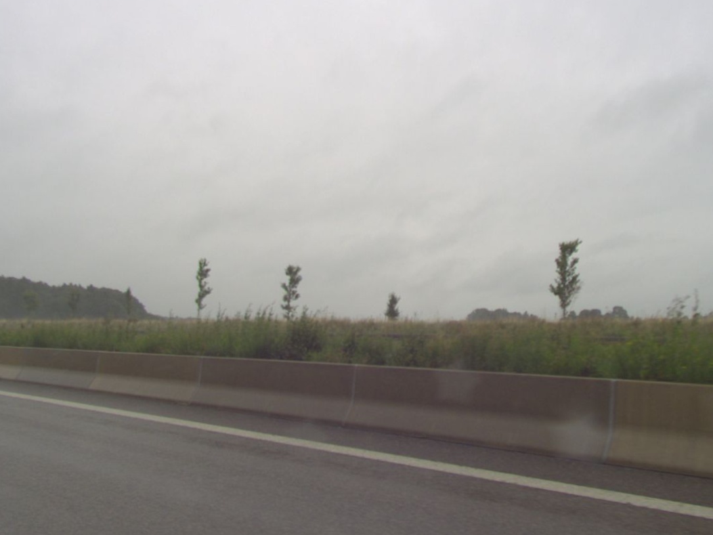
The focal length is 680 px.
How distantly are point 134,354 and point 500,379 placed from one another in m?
8.54

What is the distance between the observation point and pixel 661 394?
6390 millimetres

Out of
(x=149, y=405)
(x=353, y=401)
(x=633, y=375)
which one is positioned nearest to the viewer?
(x=633, y=375)

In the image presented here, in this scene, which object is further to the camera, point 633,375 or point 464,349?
point 464,349

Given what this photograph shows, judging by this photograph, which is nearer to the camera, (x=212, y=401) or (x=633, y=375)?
(x=633, y=375)

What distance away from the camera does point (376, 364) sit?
959cm

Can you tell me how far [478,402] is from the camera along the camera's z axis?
7.69 metres

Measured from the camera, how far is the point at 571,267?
3348cm

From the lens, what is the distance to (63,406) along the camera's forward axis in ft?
38.0

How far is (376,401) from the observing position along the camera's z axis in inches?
338

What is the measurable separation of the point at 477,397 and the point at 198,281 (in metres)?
48.1

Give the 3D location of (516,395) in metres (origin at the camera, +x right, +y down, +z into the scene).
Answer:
(1.76, 1.37, 7.32)

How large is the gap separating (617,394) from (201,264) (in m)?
49.3

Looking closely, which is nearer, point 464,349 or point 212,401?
point 464,349

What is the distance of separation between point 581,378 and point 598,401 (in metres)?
0.33

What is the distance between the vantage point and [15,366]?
16.0 m

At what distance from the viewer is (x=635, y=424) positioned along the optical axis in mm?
6475

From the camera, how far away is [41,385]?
1479 centimetres

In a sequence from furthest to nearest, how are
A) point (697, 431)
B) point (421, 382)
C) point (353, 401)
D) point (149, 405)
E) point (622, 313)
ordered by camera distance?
point (622, 313)
point (149, 405)
point (353, 401)
point (421, 382)
point (697, 431)

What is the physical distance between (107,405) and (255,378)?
312 cm

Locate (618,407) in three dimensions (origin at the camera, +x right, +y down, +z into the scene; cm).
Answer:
(259, 134, 657)

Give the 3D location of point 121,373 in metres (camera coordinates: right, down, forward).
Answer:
(-4.50, 1.98, 12.93)

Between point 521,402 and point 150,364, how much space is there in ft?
24.5
